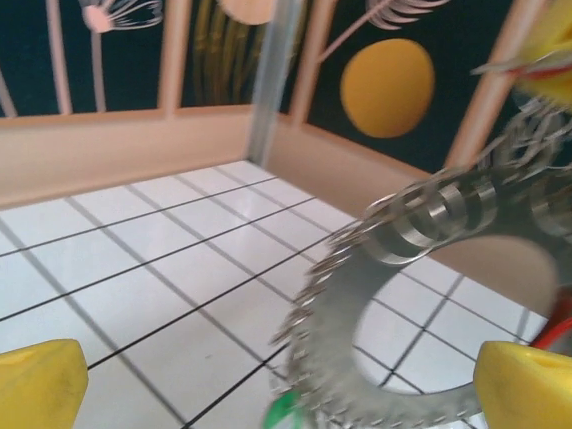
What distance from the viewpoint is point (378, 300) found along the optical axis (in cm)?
53.5

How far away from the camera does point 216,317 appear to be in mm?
436

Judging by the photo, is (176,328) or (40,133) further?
(40,133)

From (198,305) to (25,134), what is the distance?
351 millimetres

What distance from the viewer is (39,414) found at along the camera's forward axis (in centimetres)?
7.7

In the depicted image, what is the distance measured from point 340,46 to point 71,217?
0.574 m

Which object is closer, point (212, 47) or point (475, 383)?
point (475, 383)

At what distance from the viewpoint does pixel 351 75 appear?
77.4 cm

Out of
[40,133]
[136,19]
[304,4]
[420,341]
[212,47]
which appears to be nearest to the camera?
[420,341]

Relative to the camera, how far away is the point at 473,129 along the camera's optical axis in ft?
2.191

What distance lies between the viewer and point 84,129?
1.970 feet

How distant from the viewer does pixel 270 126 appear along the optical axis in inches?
35.68

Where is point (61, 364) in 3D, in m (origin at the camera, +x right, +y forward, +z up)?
(-0.049, 0.084, -0.033)

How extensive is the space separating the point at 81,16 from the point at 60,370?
1.923 ft

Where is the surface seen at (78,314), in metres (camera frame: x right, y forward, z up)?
(-0.211, 0.393, -0.102)

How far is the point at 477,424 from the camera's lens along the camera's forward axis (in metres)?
0.389

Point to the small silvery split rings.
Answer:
(442, 213)

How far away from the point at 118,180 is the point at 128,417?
1.501 ft
